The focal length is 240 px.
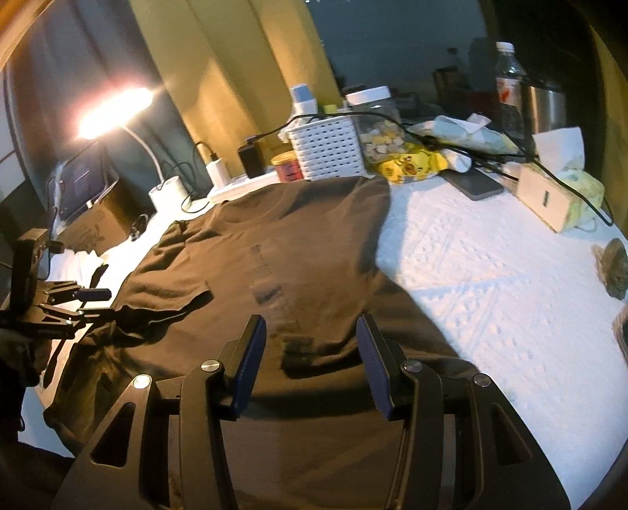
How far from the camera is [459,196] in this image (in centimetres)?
26.5

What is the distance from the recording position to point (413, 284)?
0.193 metres

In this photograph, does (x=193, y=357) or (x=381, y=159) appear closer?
(x=193, y=357)

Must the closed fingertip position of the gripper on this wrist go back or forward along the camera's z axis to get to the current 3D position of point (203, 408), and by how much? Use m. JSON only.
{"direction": "back", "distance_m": 0.075}

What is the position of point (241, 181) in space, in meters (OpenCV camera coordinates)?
(-0.141, -0.150, 0.463)

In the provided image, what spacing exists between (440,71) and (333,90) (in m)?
0.415

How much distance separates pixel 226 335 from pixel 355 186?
250 mm

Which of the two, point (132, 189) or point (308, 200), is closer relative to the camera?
point (308, 200)

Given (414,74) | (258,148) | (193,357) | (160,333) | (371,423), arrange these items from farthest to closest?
1. (414,74)
2. (258,148)
3. (160,333)
4. (193,357)
5. (371,423)

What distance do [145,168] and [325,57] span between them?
48.5 cm

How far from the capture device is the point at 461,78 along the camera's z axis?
425 mm

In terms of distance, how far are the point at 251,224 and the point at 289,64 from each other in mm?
274

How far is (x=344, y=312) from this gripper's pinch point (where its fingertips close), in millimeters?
56

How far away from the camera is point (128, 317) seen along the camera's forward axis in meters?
0.239

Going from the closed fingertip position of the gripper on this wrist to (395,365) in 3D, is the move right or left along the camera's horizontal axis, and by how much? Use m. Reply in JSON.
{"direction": "right", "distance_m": 0.029}

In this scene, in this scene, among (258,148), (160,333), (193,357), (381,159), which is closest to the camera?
(193,357)

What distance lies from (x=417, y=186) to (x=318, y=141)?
155 millimetres

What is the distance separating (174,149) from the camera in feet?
1.493

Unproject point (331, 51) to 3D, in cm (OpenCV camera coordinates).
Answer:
(5.1, -51.1, 44.6)

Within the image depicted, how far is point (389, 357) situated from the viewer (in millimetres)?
82

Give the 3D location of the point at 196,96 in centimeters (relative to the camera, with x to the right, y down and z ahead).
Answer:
(-22.4, -31.0, 36.0)

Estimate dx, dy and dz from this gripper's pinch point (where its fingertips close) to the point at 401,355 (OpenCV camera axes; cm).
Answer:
(3.4, 0.2, -4.6)

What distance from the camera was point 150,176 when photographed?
493 millimetres

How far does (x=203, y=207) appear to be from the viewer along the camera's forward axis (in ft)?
1.575

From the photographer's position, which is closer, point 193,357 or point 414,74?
point 193,357

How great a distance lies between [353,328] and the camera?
0.539ft

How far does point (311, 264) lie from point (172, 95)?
45.6 centimetres
